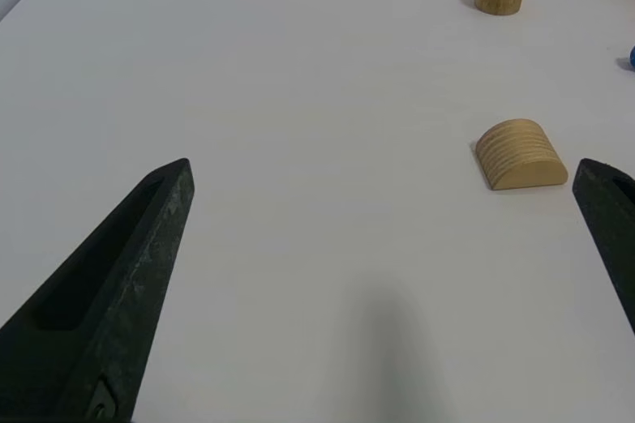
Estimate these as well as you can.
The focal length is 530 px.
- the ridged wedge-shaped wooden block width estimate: 3.7 cm.
